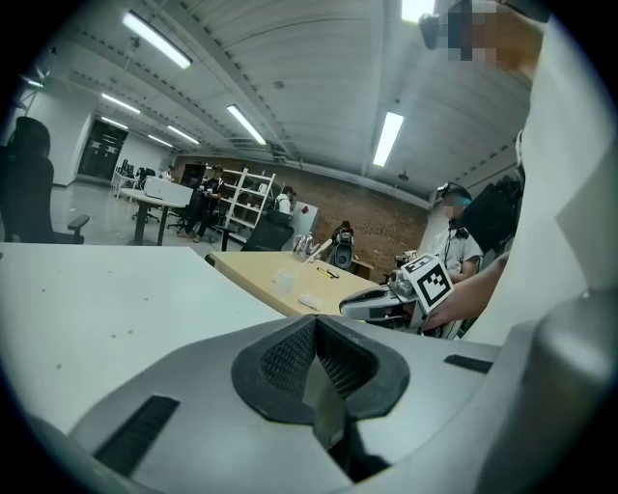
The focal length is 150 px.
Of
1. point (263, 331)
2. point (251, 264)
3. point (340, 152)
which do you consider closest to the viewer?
point (263, 331)

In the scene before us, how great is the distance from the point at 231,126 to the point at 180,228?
2.887 meters

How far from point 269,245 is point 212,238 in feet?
8.114

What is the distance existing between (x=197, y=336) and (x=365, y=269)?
11.319 feet

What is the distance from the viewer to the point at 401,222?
130.61 inches

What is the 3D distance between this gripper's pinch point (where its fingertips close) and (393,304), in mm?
163

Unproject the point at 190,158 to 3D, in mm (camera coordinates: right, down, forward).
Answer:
(-4845, -3441, 4335)

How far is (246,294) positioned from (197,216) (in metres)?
3.027

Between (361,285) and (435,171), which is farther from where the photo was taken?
(435,171)

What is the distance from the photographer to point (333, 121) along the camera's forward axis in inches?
81.03

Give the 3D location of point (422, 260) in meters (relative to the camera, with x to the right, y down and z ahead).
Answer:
(0.200, 0.030, 0.226)

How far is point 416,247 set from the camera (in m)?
3.214

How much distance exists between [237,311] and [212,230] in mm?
4194

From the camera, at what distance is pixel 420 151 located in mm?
1891

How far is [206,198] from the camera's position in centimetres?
244.4

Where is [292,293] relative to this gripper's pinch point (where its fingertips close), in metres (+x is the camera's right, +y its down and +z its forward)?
(-0.084, 0.139, 0.434)

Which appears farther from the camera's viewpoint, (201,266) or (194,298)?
(201,266)

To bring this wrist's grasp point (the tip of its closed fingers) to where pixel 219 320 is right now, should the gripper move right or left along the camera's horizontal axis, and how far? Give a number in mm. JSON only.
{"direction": "left", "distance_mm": 208}

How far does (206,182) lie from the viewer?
242.3 centimetres

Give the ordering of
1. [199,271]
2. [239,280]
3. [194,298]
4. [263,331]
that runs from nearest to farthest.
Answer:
[263,331] → [194,298] → [199,271] → [239,280]

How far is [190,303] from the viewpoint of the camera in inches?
10.52

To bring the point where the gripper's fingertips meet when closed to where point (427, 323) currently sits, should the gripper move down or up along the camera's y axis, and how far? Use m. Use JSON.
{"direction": "down", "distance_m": 0.090}

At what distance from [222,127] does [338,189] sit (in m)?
3.658

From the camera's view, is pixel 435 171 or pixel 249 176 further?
pixel 249 176

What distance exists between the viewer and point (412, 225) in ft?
10.674

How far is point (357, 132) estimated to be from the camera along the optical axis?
215.2 cm

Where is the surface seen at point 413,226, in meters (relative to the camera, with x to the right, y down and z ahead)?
(2.585, -0.459, 3.246)
